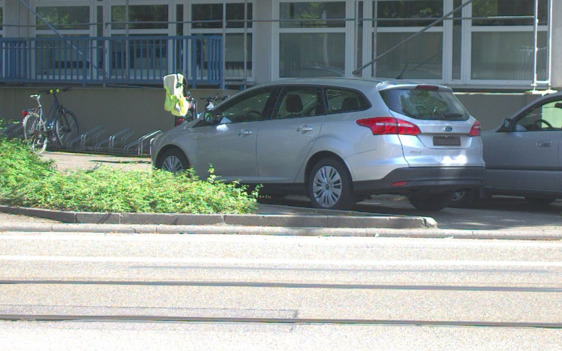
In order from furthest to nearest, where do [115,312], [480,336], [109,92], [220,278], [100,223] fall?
[109,92], [100,223], [220,278], [115,312], [480,336]

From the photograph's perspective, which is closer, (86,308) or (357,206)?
(86,308)

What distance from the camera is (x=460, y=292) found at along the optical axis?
1006 cm

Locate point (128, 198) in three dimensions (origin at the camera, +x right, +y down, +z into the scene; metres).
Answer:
(-1.52, 0.23, 14.47)

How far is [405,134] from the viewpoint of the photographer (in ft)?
48.9

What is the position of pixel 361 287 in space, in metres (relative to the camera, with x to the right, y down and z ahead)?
(0.57, 0.79, 10.31)

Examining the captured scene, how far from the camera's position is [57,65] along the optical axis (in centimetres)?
2873

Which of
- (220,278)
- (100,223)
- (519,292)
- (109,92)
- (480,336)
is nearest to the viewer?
(480,336)

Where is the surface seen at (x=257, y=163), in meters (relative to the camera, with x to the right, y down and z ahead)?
(-0.26, -0.14, 16.19)

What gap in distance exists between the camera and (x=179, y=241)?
13658 mm

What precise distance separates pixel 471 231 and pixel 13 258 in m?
4.91

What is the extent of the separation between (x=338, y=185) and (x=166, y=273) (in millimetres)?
4646

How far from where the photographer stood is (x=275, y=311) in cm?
915

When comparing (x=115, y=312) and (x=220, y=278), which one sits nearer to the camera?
(x=115, y=312)

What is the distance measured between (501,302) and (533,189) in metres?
6.90

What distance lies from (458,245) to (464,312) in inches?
180

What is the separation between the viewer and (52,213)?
1456 cm

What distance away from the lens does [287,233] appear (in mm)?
13928

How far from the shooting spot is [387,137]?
14.9 meters

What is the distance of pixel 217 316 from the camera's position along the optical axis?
897 cm

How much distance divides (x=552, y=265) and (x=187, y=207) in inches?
159

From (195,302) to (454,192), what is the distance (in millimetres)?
6097

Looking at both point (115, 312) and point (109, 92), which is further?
point (109, 92)
